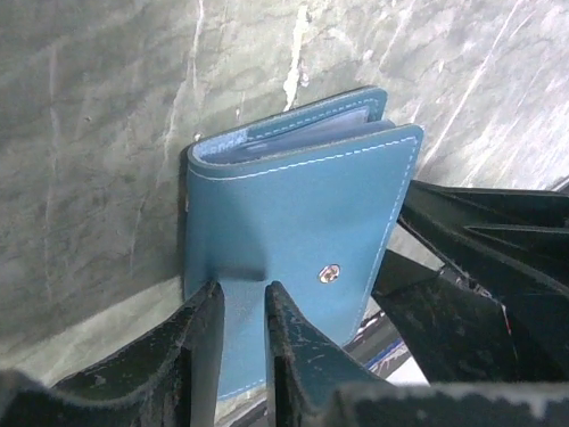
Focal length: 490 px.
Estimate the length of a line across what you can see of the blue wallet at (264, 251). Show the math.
Real size ≈ 7.3 cm
Edges: (183, 279), (401, 205)
Apparent size = √((401 - 183)² + (279 - 205)²) = 230 px
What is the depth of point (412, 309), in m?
0.19
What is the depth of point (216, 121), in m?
0.13
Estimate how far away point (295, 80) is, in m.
0.14
